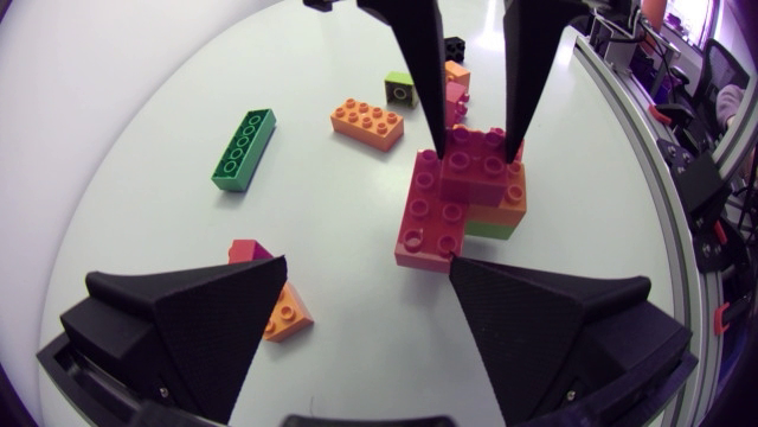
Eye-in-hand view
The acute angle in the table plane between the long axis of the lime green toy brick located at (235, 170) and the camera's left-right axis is 85 degrees.
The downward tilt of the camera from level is 60 degrees.
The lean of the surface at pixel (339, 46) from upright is 90 degrees.
